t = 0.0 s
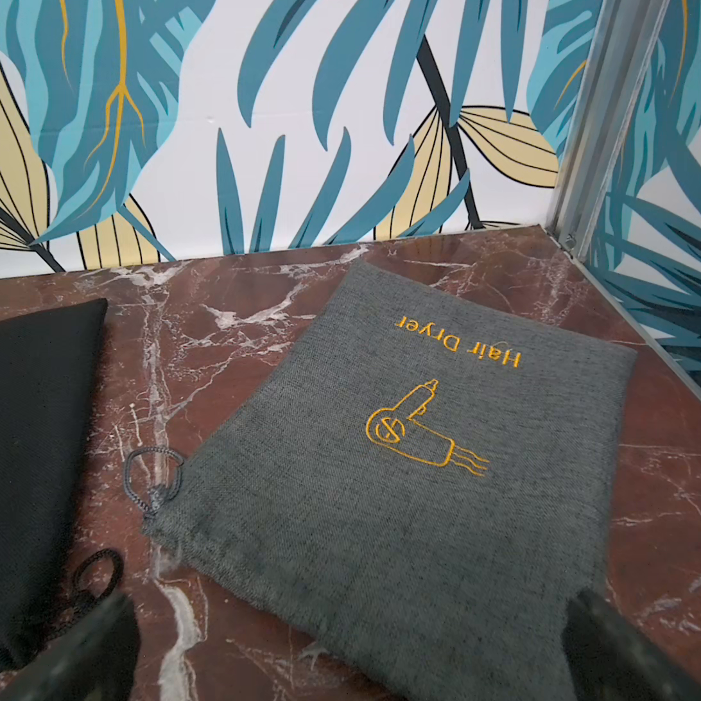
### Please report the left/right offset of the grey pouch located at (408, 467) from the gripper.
Right 32 millimetres

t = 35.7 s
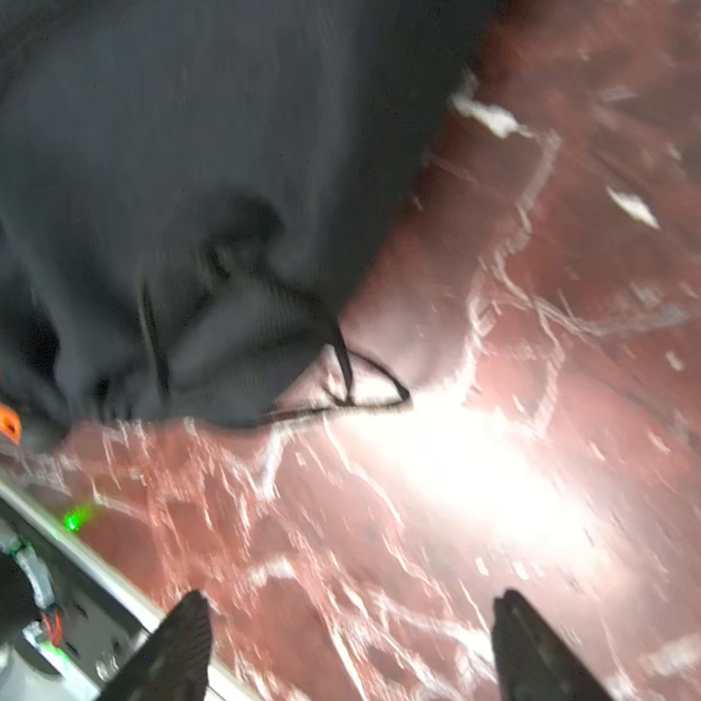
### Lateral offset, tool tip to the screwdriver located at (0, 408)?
Left 199 millimetres

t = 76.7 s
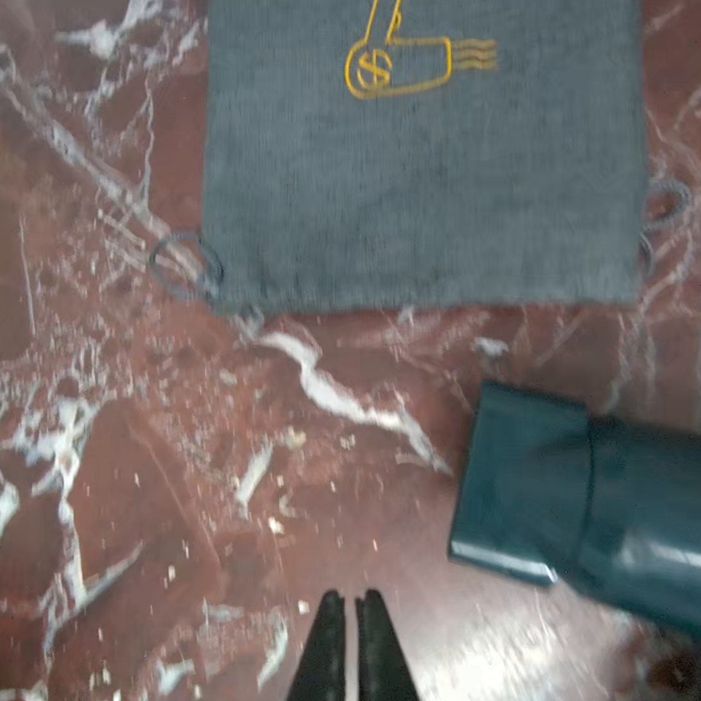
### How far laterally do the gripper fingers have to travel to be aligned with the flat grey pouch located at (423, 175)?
Right 34 millimetres

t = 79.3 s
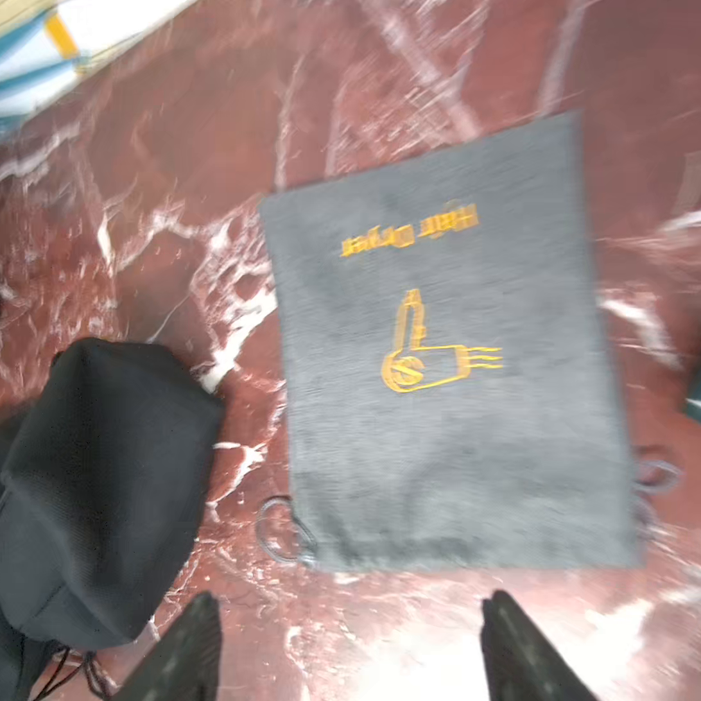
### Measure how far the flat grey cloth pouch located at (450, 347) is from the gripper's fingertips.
206 millimetres

